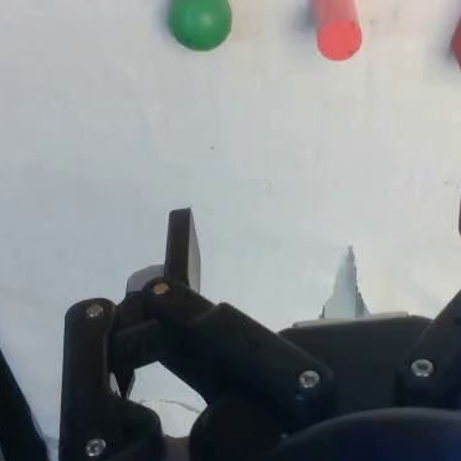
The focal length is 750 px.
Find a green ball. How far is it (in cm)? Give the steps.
Pixel: (199, 21)
Edges: (169, 25), (230, 25)
Size in pixels = 230 - 169 = 61 px
True size ≈ 4.1 cm
Depth = focal length * true size / size in pixels = 750 * 4.1 / 61 = 50.4 cm
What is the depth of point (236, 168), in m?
0.636
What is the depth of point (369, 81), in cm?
57.7
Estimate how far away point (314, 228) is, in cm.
68.2
